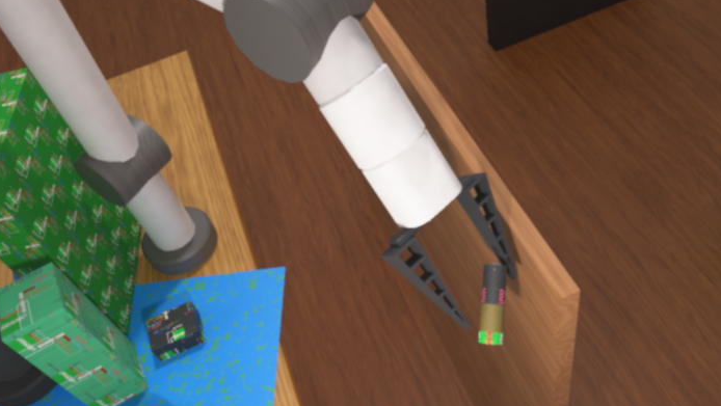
1. Is the box at pixel column 69, row 339 at a shallower depth than the battery at pixel column 492, row 303? (yes/no)
no
2. Next, the distance between the box at pixel column 69, row 339 and the battery at pixel column 492, row 303. [cm]
47.4 cm
3. Give the depth of the spot at pixel column 383, row 168 relative to the camera. [cm]
52.5 cm
4. What's the distance from my viewpoint to the spot at pixel column 180, row 152 in cm?
115.1 cm
5. checking depth order, the spot at pixel column 298, row 99 or the spot at pixel column 136, row 225 nearer the camera?
the spot at pixel column 136, row 225
6. Depth order question: does the spot at pixel column 15, row 106 come after the spot at pixel column 550, row 77 going away from the camera? (yes/no)
no
